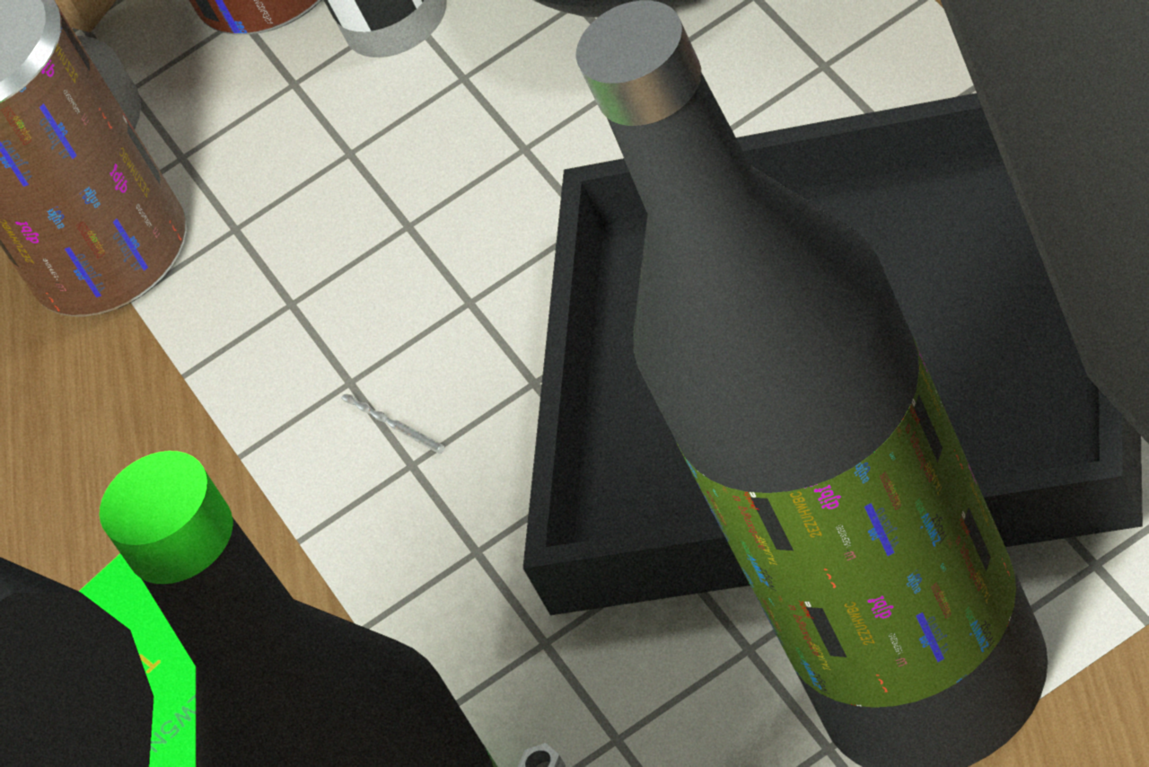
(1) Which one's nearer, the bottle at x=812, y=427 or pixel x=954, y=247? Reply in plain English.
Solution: Between the bottle at x=812, y=427 and pixel x=954, y=247, the one that comes first in depth is the bottle at x=812, y=427.
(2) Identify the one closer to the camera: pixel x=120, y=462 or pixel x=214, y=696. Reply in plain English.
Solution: Of pixel x=214, y=696 and pixel x=120, y=462, the one nearer the lens is pixel x=214, y=696.
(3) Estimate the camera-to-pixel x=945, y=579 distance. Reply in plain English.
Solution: The camera is separated from pixel x=945, y=579 by 1.22 m.
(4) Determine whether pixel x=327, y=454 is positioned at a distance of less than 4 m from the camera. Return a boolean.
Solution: True
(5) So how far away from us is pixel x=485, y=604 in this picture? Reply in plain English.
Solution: Looking through the camera, pixel x=485, y=604 is about 1.39 m away.
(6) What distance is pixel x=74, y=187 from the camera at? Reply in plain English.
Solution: Relative to the camera, pixel x=74, y=187 sits at a depth of 1.50 m.
